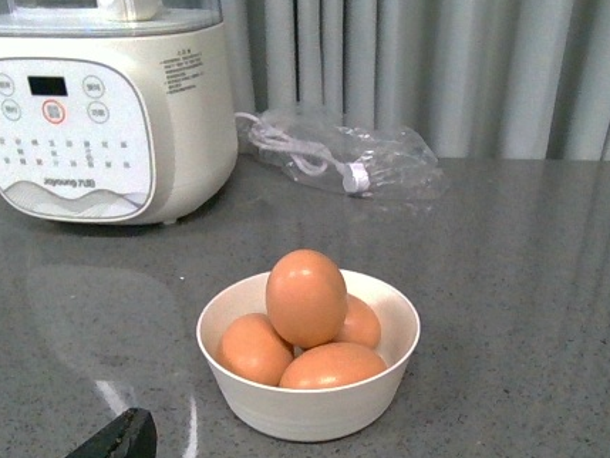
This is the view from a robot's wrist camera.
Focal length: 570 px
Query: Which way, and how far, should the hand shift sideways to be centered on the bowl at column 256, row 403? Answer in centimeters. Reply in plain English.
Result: Measured left/right from the fingertips, the bowl at column 256, row 403 sits 4.3 centimetres to the left.
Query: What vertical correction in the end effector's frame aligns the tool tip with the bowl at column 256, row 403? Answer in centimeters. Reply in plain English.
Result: The TCP, moving up or down in the gripper's own frame to center on the bowl at column 256, row 403, needs to go 11.1 centimetres down.
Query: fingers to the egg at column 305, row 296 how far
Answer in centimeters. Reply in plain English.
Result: Straight-line range from the fingertips to the egg at column 305, row 296: 18.3 centimetres.
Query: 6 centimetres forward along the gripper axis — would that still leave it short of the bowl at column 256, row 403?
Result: Yes.
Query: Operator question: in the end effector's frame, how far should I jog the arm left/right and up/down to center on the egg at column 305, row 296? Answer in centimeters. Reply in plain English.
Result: To center the egg at column 305, row 296 on the tool axis, the gripper moves 2.0 centimetres to the left and 7.0 centimetres down.
